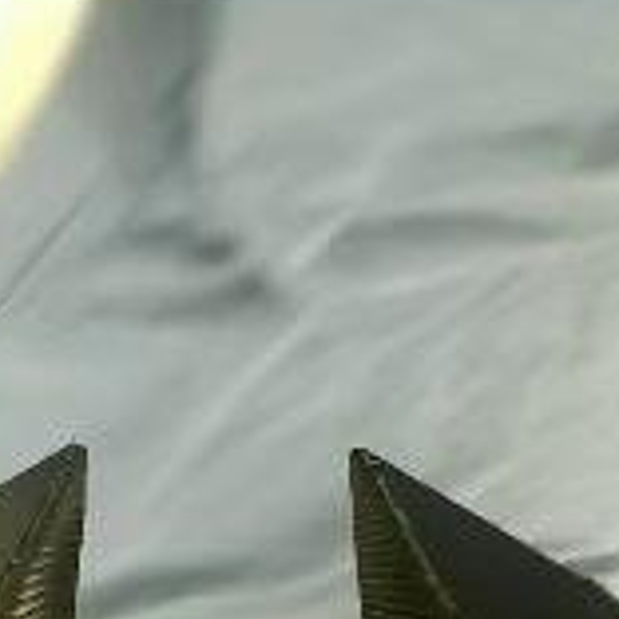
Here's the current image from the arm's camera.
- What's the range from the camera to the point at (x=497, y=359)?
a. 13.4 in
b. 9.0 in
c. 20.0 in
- a
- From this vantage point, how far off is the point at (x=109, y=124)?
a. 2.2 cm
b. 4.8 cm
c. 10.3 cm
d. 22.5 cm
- d
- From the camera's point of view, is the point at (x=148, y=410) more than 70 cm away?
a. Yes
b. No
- b
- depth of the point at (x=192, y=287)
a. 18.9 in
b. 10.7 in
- b
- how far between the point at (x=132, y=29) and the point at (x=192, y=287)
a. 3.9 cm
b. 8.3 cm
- b
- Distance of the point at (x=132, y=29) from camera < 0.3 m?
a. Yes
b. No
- a
